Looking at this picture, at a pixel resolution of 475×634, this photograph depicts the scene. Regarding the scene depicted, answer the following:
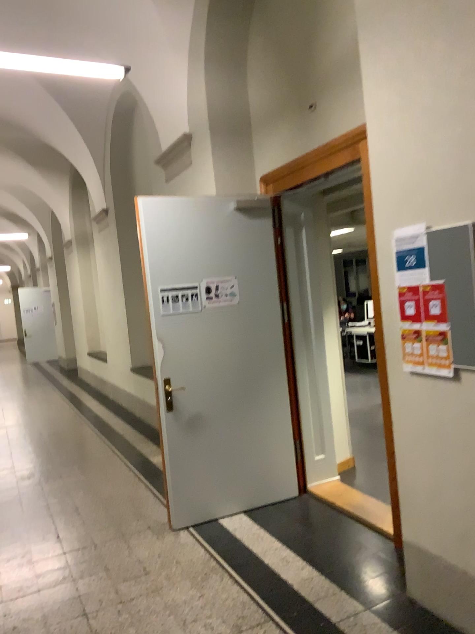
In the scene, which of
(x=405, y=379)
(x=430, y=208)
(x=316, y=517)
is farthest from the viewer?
(x=316, y=517)

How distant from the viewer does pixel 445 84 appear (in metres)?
2.14

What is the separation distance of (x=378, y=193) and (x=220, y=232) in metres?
1.51

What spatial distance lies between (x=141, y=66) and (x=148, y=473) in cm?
360

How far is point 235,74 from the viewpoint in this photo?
430 cm

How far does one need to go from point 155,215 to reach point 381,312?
69.2 inches

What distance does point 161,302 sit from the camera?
11.9 feet

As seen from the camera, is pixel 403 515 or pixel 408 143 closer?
pixel 408 143

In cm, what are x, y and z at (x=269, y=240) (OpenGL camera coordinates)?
(25, 53, -403)

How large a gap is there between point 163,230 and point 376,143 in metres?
1.63

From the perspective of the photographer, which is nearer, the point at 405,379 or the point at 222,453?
the point at 405,379

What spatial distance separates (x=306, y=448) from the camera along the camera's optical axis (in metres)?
4.20

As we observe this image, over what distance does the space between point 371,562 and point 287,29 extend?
11.5 ft

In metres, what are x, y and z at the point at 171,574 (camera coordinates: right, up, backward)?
(-0.38, -1.53, -3.04)

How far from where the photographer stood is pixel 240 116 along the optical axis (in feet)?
14.4

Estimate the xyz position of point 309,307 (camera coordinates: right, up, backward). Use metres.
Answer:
(0.58, 0.02, -4.20)

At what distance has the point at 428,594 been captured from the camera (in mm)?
2551

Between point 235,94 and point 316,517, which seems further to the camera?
point 235,94

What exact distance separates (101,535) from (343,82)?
3.40 metres

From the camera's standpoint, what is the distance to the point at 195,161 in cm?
435

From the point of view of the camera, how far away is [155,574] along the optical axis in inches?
120

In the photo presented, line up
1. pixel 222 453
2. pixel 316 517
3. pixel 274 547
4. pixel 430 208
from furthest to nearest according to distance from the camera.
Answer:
pixel 222 453 → pixel 316 517 → pixel 274 547 → pixel 430 208

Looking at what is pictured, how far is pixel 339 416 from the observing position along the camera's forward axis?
14.3 feet
